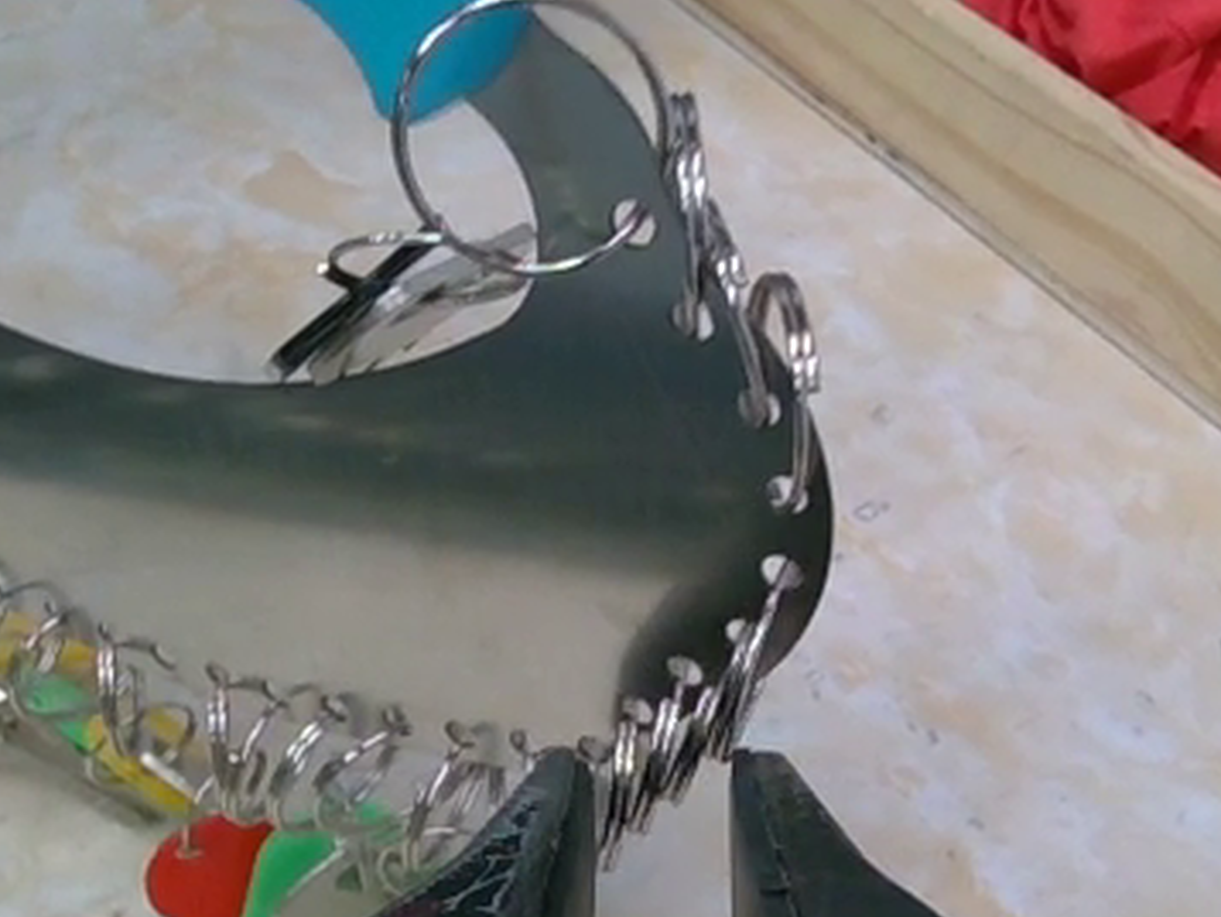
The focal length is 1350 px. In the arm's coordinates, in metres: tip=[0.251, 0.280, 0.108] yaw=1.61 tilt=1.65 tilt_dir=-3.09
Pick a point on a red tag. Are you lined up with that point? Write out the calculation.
Red tag: at (200, 874)
Where the gripper would land if lowered vertically: (662, 805)
Offset right in the image ≈ -0.064 m
Offset up in the image ≈ 0.030 m, after correcting for the viewing angle (in raw pixels, the point is below the landing spot)
Image right, in the arm's axes = (cos(yaw), sin(yaw)) = (cos(1.61), sin(1.61)) = (-0.039, 0.999)
Image up, in the arm's axes = (-sin(yaw), cos(yaw)) = (-0.999, -0.039)
Move = offset right * image right + offset up * image up = -0.064 * (-0.039, 0.999) + 0.030 * (-0.999, -0.039) = (-0.027, -0.065) m
Goal = tip + move = (0.251, 0.280) + (-0.027, -0.065) = (0.224, 0.215) m
Length of the move = sqrt((-0.027)^2 + (-0.065)^2) = 0.070 m
Lined up (within 0.02 m)? 0.070 >= 0.02, so no
